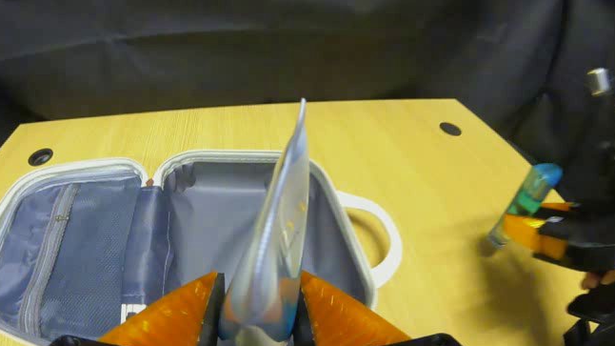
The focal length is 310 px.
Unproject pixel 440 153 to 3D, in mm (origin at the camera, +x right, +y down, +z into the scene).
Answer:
(249, -35, 525)

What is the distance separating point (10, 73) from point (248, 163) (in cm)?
55.5

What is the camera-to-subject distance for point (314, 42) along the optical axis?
0.510 m

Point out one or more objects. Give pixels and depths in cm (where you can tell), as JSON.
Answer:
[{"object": "wooden table", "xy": [416, 181], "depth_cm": 45.8}, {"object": "flat silvery sachet", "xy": [278, 229]}, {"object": "suitcase", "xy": [102, 248], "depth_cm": 24.3}]

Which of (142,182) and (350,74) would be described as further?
(350,74)

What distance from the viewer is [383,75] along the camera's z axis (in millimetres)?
602

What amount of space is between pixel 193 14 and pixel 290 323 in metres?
0.514

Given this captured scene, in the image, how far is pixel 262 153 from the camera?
1.240 feet

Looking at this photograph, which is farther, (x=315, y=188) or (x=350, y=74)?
(x=350, y=74)

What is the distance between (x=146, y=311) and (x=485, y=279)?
390 millimetres

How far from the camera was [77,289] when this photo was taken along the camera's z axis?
199 mm

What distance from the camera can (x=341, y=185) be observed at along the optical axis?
435mm

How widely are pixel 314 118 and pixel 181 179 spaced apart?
0.992ft

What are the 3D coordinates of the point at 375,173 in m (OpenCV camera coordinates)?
(0.107, 0.001, 0.464)

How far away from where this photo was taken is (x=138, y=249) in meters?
0.236

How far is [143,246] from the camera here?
239 mm

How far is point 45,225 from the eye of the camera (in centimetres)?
24.0

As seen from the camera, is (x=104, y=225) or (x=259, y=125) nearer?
(x=104, y=225)
